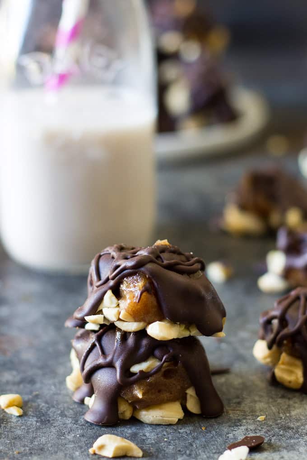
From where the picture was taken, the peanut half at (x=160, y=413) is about 0.333 metres away.
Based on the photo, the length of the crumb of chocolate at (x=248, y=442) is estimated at 0.011 metres.
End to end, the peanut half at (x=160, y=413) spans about 0.015 metres.
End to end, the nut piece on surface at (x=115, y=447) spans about 0.014 metres.
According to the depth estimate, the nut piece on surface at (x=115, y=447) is 0.316 metres from the camera.
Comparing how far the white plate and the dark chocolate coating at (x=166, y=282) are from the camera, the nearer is the dark chocolate coating.
